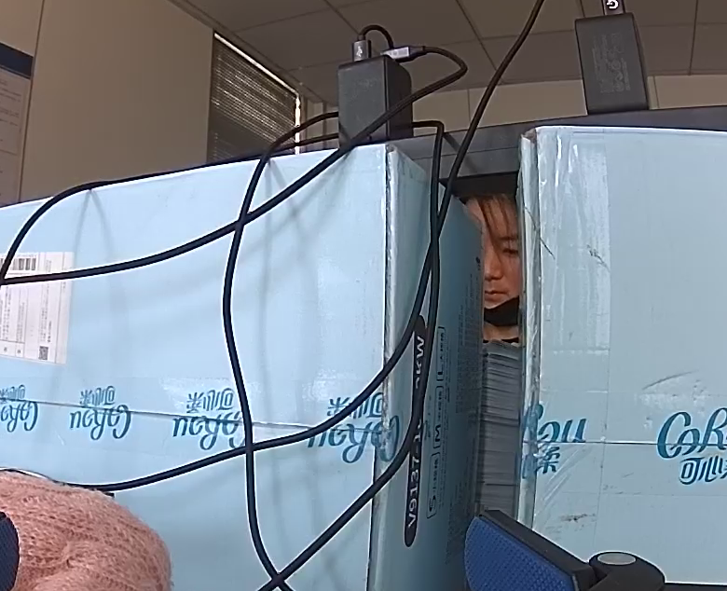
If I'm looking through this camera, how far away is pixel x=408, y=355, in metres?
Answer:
Depth: 0.328 metres.
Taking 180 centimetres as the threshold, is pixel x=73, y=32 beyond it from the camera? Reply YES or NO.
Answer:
YES.
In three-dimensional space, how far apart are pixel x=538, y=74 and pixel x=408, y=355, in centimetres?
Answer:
About 397.6 centimetres, straight-line.
